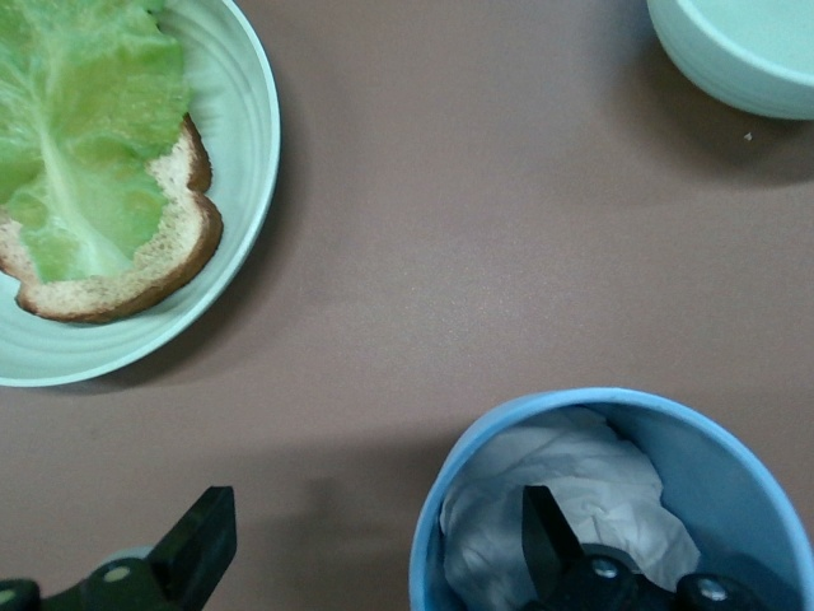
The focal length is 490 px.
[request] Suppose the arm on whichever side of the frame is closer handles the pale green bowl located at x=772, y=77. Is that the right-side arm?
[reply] Yes.
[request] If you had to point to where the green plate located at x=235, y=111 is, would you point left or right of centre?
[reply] Left.
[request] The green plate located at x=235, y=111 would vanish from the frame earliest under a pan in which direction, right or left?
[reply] Right.
